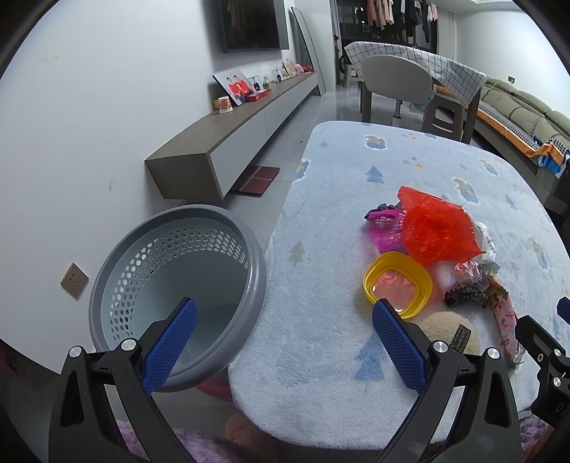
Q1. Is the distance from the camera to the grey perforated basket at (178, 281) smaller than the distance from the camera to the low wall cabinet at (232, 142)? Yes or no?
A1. Yes.

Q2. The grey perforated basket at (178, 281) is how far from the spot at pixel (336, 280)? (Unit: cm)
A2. Best guess: 30.5 cm.

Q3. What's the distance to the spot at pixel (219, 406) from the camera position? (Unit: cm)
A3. About 45.0 cm from the camera.

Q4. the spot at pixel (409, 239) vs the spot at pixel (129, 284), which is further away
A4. The spot at pixel (129, 284), it's more distant.

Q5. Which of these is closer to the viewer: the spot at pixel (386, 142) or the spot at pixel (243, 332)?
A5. the spot at pixel (243, 332)

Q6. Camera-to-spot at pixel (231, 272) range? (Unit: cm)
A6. The depth is 36.9 cm.

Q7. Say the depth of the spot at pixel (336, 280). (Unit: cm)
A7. Somewhere near 22.8 cm.

